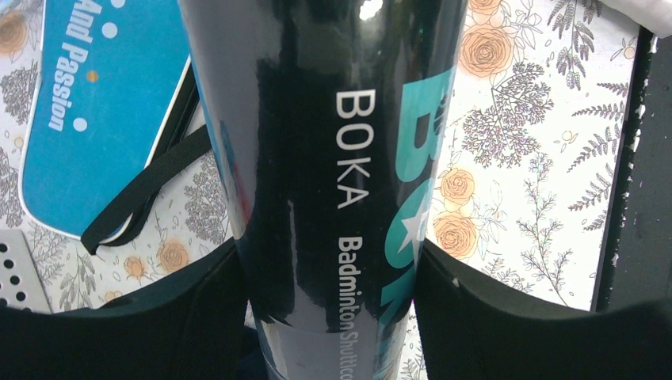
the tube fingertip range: 3.8 inches.
